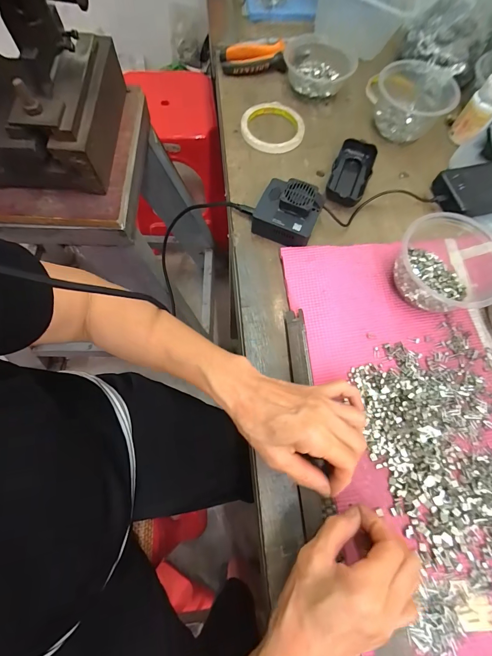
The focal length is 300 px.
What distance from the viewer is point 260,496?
0.993 ft

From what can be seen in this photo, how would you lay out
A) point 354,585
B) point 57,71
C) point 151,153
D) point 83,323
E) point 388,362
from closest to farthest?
point 354,585 → point 83,323 → point 388,362 → point 57,71 → point 151,153

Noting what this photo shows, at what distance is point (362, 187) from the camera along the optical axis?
16.75 inches

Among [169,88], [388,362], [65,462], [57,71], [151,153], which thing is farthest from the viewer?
[169,88]

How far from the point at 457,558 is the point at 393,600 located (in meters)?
0.118

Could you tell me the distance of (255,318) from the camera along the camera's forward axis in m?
0.366

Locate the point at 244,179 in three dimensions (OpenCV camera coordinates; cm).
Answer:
(-0.2, -21.5, 43.6)

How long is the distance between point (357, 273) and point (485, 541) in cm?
29.8

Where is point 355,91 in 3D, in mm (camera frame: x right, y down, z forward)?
(180, -387, 495)

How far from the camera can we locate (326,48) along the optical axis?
51.1 cm

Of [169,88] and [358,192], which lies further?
[169,88]

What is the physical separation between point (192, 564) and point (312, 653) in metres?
0.808

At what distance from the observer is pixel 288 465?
26.0 centimetres

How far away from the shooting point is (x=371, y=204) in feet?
1.401

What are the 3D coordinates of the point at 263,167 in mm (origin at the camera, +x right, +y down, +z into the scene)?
(25, -238, 447)

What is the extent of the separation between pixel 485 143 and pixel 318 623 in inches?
25.15

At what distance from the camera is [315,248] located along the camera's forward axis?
388 mm

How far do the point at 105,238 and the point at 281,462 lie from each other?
1.400 ft

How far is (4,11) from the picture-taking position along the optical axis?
1.096 feet

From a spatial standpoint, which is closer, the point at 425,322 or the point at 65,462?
the point at 65,462

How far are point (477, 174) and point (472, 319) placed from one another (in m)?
0.216

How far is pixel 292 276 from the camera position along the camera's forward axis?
0.374 meters

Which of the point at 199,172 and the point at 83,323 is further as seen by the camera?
the point at 199,172
